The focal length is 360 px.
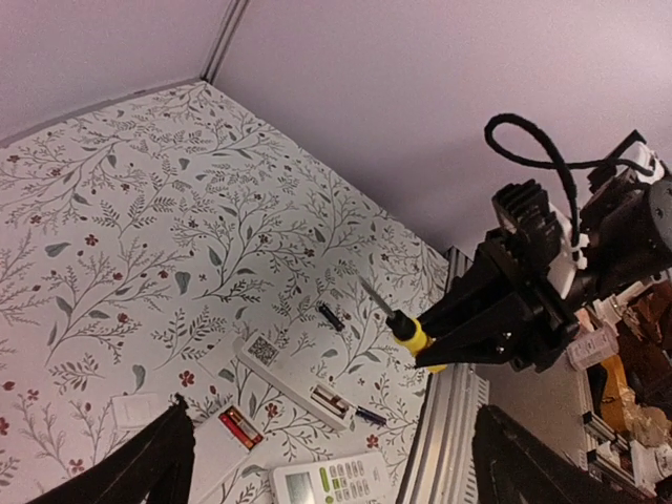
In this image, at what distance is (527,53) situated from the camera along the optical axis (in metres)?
0.55

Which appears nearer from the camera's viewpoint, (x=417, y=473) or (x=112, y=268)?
(x=112, y=268)

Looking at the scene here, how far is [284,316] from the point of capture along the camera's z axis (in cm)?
44.6

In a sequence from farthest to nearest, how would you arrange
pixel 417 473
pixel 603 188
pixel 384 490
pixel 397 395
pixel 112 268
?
1. pixel 397 395
2. pixel 417 473
3. pixel 112 268
4. pixel 384 490
5. pixel 603 188

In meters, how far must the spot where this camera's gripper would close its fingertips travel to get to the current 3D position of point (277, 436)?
0.29

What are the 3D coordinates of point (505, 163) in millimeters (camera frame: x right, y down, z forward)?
(358, -174, 672)

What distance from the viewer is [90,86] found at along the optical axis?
1.569ft

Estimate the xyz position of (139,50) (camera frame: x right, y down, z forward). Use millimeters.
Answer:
(-359, -363, 529)

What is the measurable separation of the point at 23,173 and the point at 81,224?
0.13 m

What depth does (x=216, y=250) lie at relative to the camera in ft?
1.50

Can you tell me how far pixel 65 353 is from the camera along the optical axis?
26.9 centimetres

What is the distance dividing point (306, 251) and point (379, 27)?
1.546 feet

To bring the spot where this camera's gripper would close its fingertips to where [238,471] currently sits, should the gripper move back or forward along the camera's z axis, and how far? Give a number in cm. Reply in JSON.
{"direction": "forward", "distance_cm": 19.7}

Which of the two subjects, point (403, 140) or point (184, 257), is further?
point (403, 140)

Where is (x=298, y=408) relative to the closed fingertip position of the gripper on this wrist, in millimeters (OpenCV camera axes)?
(-39, 128, 277)

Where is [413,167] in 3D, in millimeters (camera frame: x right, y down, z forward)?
(173, -172, 748)

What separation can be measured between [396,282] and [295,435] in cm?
33.7

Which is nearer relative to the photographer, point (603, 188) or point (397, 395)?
point (603, 188)

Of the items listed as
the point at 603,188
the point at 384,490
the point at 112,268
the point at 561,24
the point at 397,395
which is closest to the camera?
the point at 603,188

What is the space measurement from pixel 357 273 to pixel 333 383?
20.6cm

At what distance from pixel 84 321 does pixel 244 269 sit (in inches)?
8.53

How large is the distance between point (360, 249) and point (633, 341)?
3.80 m

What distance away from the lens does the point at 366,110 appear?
2.362 feet

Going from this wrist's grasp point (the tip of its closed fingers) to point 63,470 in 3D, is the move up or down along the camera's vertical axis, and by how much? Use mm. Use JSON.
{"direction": "down", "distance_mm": 138}

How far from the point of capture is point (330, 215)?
642mm

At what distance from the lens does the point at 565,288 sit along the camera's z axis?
210 mm

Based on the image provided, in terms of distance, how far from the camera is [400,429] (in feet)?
1.37
